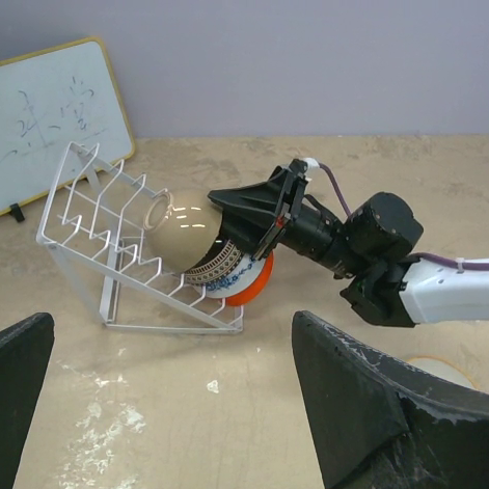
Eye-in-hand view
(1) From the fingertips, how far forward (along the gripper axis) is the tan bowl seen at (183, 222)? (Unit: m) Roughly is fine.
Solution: Approx. 0.26 metres
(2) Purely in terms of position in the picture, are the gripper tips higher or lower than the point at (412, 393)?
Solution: Higher
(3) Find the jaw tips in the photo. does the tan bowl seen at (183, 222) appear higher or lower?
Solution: Higher
